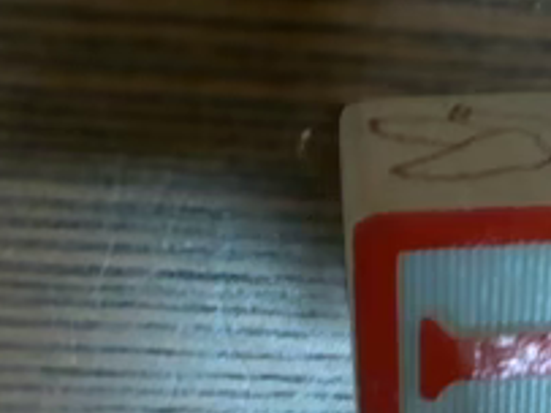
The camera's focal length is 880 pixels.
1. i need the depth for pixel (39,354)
Depth: 11.8 centimeters.
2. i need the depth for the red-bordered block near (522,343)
Depth: 7.8 centimeters.
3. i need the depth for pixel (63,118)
Depth: 10.4 centimeters.
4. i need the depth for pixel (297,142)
Depth: 10.4 centimeters.
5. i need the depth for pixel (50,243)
Depth: 11.1 centimeters.
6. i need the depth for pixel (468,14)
Depth: 9.6 centimeters.
